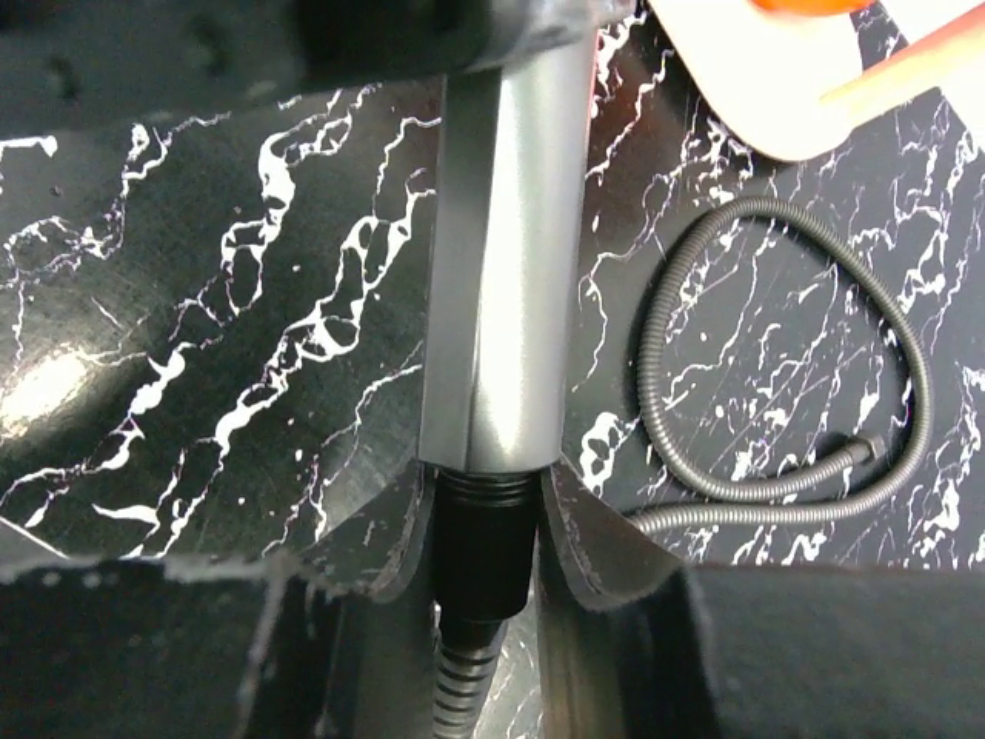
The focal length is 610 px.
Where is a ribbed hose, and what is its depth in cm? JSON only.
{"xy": [859, 450], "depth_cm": 41.7}
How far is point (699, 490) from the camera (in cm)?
35.7
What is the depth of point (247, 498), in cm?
25.6
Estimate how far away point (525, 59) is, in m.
0.096
